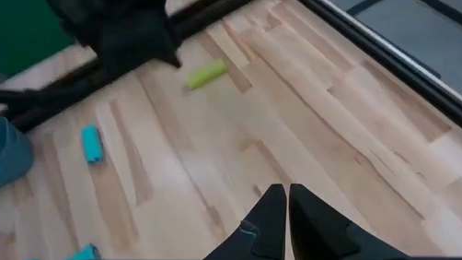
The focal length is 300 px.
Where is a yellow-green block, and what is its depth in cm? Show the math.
Location: (204, 75)
Edges: (188, 83), (225, 64)
Size in pixels = √((225 − 188)² + (83 − 64)²) = 42 px
Physical size ≈ 7.6 cm
Distance = focal length × physical size / size in pixels = 300 × 7.6 / 42 = 54.3 cm
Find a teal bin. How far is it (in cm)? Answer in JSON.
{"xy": [2, 156], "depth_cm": 47.2}
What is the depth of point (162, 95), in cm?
54.5
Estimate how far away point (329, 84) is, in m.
0.48
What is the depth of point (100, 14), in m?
0.31
